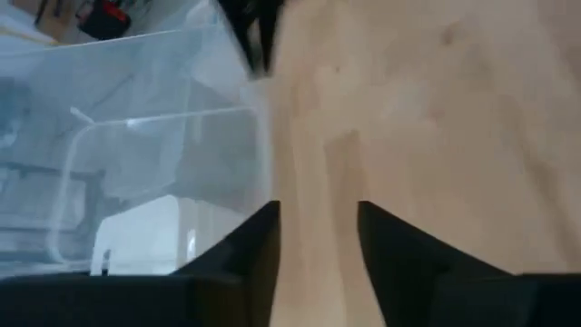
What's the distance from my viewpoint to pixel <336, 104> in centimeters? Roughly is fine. 37
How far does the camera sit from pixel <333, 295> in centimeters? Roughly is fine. 31
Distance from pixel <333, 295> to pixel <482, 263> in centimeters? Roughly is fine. 28
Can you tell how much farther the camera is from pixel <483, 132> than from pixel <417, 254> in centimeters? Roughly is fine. 20
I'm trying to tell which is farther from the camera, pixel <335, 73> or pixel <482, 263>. pixel <335, 73>
